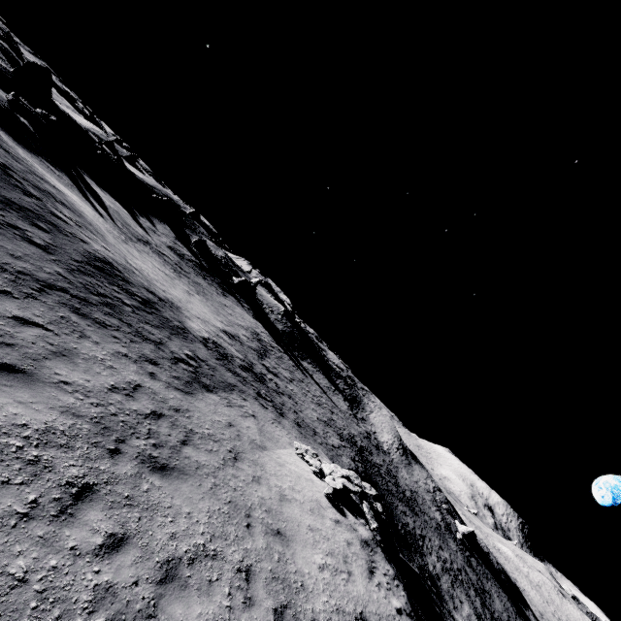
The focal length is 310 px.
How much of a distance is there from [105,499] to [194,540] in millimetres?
2152

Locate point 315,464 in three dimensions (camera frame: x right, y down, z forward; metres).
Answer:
(0.27, 7.87, 15.88)

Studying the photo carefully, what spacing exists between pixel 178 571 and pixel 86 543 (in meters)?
1.83

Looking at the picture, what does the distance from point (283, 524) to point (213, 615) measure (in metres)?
4.33

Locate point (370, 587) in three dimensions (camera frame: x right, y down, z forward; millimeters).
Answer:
(1934, 8978, 10062)

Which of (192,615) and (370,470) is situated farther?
(370,470)

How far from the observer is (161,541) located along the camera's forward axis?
6.10 metres

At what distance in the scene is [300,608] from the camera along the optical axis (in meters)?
7.51

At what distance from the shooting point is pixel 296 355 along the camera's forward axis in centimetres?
5928

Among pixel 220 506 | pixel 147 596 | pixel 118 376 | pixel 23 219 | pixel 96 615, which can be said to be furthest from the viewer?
pixel 23 219

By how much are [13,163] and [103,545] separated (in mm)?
17132

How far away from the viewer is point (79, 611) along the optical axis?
167 inches

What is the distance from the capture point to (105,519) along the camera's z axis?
18.2 ft

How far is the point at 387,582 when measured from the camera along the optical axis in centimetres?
1098

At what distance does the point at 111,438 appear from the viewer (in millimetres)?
7172

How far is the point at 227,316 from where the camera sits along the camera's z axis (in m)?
38.2

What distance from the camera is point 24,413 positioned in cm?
592

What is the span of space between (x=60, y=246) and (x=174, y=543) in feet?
37.9

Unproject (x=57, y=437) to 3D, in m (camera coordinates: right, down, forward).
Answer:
(-4.95, 2.48, 6.09)

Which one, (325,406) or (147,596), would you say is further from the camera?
(325,406)

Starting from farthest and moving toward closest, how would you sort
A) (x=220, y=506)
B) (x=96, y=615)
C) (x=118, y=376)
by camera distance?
1. (x=118, y=376)
2. (x=220, y=506)
3. (x=96, y=615)

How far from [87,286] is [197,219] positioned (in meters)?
68.7

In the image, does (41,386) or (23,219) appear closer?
(41,386)
